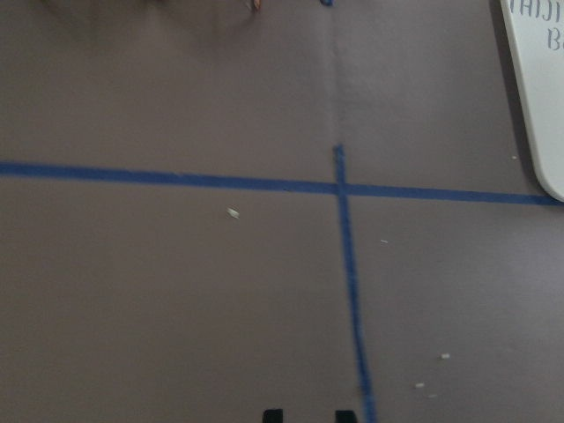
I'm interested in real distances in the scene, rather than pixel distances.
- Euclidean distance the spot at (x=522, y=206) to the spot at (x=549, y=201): 3.5 cm
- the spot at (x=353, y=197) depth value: 34.8 cm
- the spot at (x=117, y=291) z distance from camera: 28.4 cm
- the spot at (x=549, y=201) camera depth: 40.4 cm
